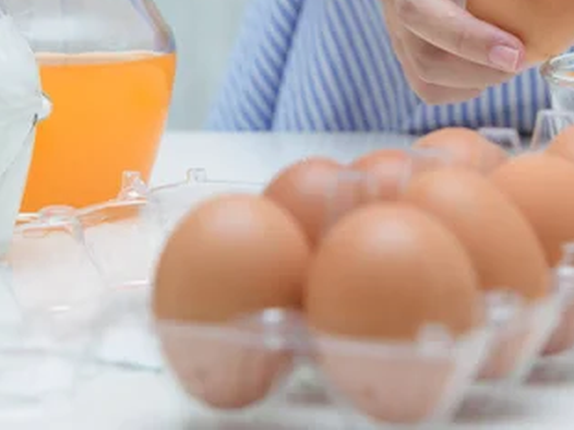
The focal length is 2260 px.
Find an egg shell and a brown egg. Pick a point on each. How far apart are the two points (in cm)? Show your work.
Egg shell: at (224, 292), depth ≈ 63.2 cm
Brown egg: at (390, 305), depth ≈ 61.3 cm
Gap across the image ≈ 4.7 cm
Depth gap = 63.2 − 61.3 = 1.9 cm
Straight-line distance = √(gap across the image² + depth gap²) = √(4.7² + 1.9²) = 5.1 cm
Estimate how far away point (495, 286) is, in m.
0.651
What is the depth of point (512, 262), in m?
0.654
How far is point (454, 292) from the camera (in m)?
0.621
